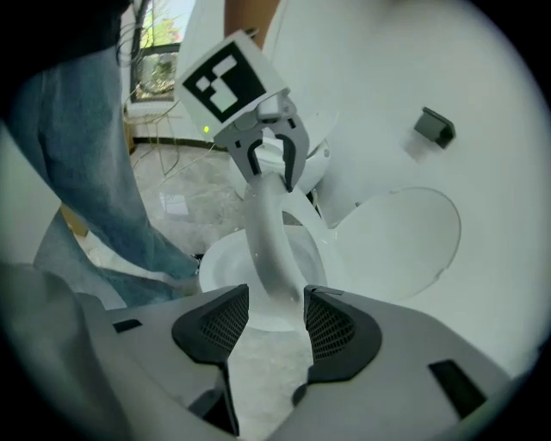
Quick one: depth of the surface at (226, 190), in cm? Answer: 102.8 cm
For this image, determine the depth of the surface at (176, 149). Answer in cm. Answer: 109.8 cm
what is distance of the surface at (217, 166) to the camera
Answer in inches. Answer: 45.6 in
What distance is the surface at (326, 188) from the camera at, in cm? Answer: 107.1 cm
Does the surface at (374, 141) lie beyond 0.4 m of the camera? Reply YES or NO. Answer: YES
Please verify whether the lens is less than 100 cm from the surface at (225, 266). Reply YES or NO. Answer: YES
